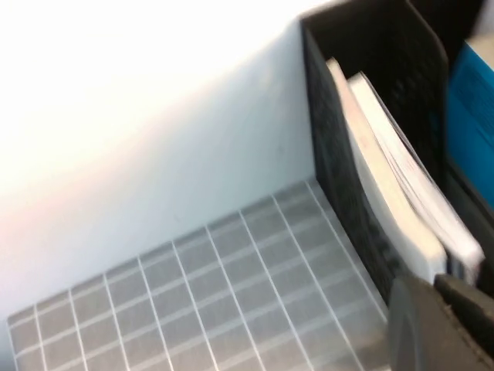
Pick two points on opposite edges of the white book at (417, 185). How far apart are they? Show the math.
Actual size ~ 18.4 cm
Edges: (349, 84), (476, 272)
Size in the image = sqrt((476 - 349)**2 + (272 - 84)**2) = 227 px
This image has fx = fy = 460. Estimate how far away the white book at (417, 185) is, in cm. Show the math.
Distance from the camera = focal length * actual size / size in the image = 460 * 18.4 / 227 = 37.3 cm
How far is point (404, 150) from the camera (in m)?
0.373
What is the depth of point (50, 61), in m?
0.368
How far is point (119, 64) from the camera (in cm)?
39.1
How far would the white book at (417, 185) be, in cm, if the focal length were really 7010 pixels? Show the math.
Distance from the camera = focal length * actual size / size in the image = 7010 * 18.4 / 227 = 568.2 cm
